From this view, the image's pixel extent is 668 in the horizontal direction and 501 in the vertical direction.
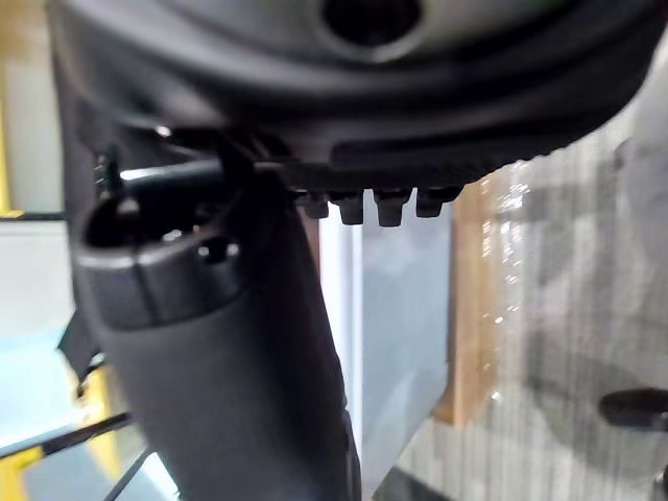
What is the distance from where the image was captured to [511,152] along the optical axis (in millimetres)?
60

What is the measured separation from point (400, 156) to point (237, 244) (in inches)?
1.27

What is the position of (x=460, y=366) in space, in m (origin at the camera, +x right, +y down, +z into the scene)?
(0.236, 0.218, 0.623)

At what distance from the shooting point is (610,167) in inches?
21.06

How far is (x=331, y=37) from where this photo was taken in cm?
3.9

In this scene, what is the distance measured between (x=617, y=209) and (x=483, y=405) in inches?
19.44

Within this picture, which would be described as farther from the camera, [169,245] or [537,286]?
[537,286]

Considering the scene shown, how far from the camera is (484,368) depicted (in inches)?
28.53

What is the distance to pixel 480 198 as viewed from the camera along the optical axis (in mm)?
655

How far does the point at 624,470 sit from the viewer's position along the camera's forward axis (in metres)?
0.576

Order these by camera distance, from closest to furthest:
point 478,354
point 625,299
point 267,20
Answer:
point 267,20 → point 625,299 → point 478,354

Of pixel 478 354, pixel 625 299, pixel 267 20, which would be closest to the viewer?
pixel 267 20

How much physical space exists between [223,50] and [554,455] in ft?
2.900

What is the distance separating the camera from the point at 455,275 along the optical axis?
586 millimetres

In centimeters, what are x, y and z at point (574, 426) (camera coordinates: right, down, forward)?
(46.5, 33.8, 62.5)

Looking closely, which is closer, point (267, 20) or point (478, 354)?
point (267, 20)

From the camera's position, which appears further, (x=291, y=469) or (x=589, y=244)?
(x=589, y=244)

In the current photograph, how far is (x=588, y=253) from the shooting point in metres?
0.573

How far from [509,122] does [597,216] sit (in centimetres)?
66.4

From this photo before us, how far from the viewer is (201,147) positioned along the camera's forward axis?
48 mm

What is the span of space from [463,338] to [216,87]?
0.678 metres

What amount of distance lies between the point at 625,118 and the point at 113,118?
71.2 centimetres

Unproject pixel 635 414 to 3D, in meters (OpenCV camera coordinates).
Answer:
(0.508, 0.274, 0.536)
